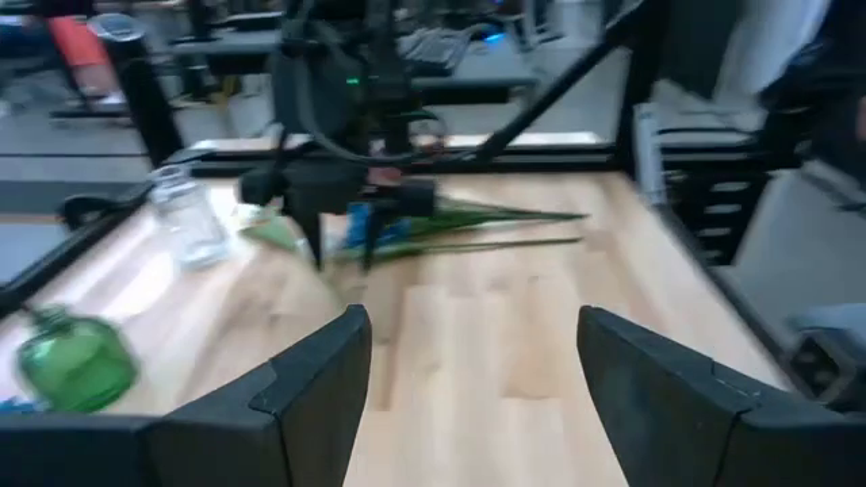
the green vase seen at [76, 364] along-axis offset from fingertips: 184 mm
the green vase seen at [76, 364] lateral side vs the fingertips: left
